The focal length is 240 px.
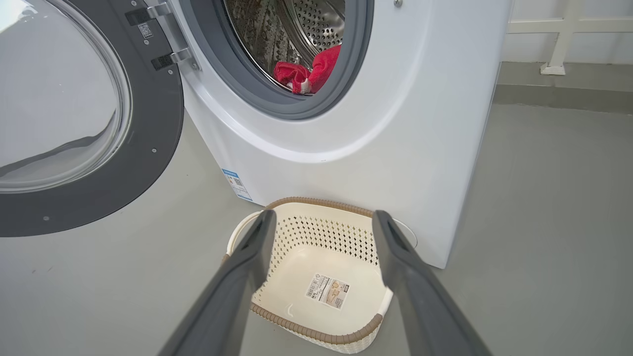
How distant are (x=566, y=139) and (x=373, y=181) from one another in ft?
2.103

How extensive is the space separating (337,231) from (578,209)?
0.502 meters

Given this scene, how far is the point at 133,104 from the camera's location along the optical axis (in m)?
0.412

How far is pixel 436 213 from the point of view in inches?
14.22

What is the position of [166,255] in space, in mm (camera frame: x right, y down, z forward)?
(-399, 212, 639)

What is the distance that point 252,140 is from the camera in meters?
0.507

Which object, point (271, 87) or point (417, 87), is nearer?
point (417, 87)

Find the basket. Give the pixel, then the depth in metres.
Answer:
[321, 203], 0.482 metres

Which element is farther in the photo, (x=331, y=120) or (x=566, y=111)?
(x=566, y=111)

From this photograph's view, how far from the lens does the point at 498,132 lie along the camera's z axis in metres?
0.716

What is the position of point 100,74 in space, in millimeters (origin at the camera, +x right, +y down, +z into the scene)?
(-345, -163, 375)

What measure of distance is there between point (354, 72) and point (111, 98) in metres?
0.400

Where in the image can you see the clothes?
(306, 74)

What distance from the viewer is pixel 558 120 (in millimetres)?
687

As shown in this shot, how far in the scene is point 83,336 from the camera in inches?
19.77

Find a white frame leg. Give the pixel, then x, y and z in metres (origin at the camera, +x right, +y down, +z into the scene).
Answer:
(554, 64), at (0.774, -0.363, 0.751)

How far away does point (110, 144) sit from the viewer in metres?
0.412

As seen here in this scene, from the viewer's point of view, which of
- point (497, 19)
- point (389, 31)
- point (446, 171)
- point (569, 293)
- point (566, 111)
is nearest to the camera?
point (497, 19)

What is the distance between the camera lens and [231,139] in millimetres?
539

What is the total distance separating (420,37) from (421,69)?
30 millimetres
